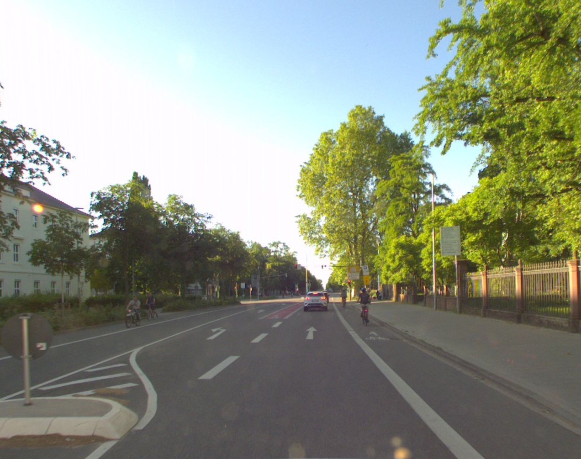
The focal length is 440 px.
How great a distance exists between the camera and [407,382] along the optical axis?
7171 millimetres

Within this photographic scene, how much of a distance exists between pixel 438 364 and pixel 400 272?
32.6m

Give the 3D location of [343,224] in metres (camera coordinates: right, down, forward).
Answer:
(7.44, -0.55, 62.00)

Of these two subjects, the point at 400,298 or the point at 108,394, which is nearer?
the point at 108,394

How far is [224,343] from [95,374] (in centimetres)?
527

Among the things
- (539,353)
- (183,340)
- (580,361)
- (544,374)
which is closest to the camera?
(544,374)

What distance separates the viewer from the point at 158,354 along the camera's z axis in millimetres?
10948

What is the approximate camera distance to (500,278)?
17736 mm

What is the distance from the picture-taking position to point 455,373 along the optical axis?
799cm

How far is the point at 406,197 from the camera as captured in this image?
51.5 metres

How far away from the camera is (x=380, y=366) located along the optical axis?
8778mm

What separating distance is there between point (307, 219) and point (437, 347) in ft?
195

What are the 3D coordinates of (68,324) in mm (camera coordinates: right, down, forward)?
(-11219, 4770, 22187)

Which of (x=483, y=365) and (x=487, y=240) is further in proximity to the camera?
(x=487, y=240)

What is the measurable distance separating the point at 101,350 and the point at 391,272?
34.7 m

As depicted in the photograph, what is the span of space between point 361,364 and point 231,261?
52.4 meters

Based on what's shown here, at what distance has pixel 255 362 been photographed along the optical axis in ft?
31.3

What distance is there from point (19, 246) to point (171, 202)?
20.2 meters

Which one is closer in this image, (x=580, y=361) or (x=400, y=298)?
(x=580, y=361)

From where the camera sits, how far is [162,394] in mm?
6524

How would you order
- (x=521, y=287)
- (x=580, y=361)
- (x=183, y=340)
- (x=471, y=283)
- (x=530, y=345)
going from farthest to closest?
(x=471, y=283)
(x=521, y=287)
(x=183, y=340)
(x=530, y=345)
(x=580, y=361)

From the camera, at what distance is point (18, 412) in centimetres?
494

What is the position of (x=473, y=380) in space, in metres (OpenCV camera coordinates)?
(3.17, 2.56, 7.32)
